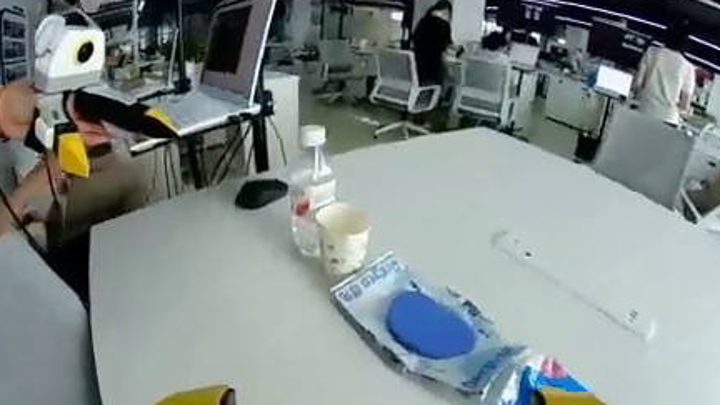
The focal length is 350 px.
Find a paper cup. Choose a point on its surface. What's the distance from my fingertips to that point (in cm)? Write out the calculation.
Where the fingertips would meet: pixel (405, 377), depth ≈ 12.8 cm
Paper cup: pixel (342, 220), depth ≈ 42.1 cm
Ahead = object depth - fingertip depth = 42.1 - 12.8 = 29.3 cm
Right of the fingertips ≈ -5.1 cm
Down from the fingertips ≈ -7.1 cm
Distance = √(ahead² + right² + down²) = √(29.3² + (-5.1)² + (-7.1)²) = 30.6 cm
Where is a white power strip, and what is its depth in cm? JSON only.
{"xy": [630, 319], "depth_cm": 39.3}
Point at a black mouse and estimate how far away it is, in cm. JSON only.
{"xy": [257, 194], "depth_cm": 58.8}
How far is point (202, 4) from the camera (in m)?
3.689
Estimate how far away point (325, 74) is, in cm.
441.4
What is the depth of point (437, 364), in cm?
33.1
